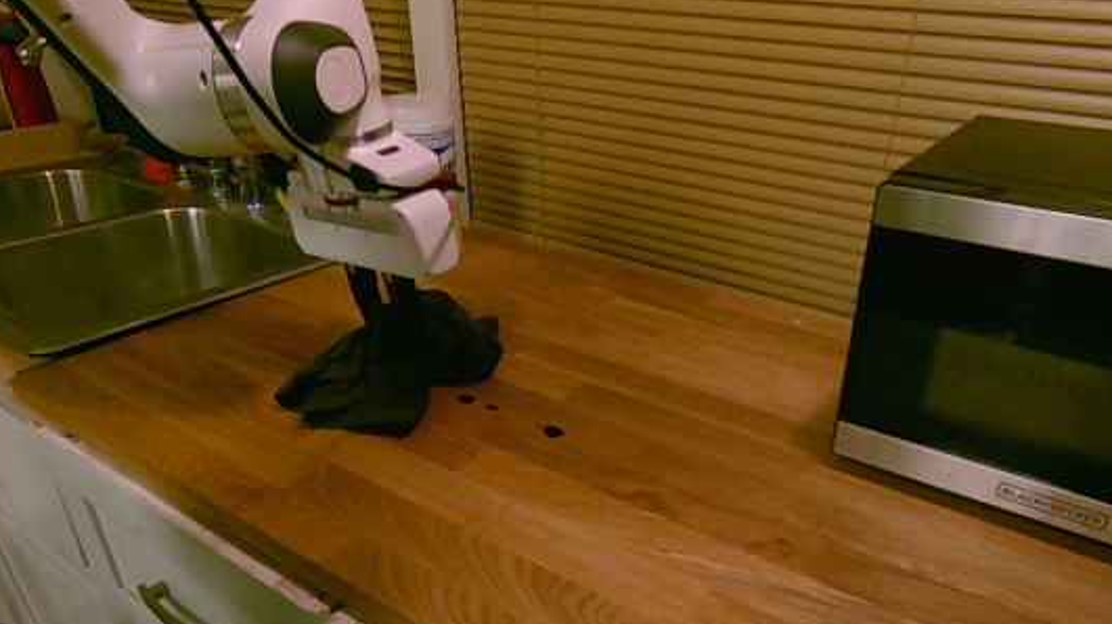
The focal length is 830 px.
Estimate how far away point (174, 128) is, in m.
0.599
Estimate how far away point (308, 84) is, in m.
0.574
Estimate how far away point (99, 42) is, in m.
0.551
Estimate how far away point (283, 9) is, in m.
0.581
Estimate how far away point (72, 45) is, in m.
0.542
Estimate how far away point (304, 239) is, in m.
0.803
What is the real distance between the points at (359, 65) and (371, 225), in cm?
14.1
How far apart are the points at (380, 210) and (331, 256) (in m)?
0.119
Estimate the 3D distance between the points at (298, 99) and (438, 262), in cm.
17.1
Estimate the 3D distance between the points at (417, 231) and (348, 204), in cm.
8.1
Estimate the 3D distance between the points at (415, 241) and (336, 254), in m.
0.134
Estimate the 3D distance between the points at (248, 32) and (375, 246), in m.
0.205
